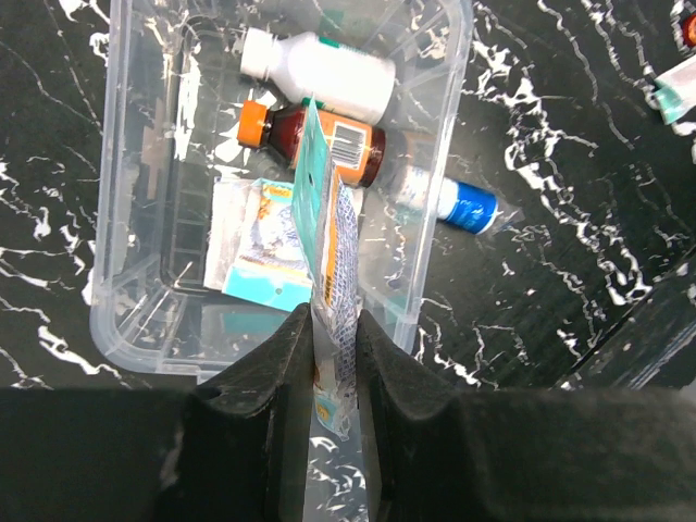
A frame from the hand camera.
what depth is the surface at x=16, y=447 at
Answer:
3.1 centimeters
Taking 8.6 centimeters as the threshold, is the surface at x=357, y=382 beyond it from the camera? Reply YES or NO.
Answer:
YES
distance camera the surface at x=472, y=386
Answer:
39.9 centimeters
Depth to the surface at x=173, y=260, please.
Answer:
32.0 centimeters
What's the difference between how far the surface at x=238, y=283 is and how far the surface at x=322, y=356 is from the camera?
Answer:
18.0 centimeters
